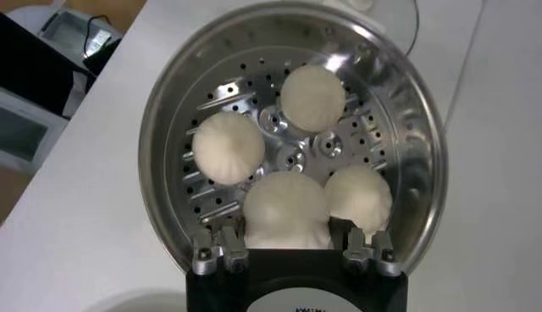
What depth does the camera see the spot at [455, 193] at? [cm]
51.7 cm

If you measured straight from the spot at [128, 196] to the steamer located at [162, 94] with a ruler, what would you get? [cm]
24.6 cm

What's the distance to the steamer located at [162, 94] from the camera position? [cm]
24.7 cm

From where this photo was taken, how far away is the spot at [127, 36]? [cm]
46.5 cm

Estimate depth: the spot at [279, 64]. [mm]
342 mm

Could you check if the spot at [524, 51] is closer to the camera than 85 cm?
Yes

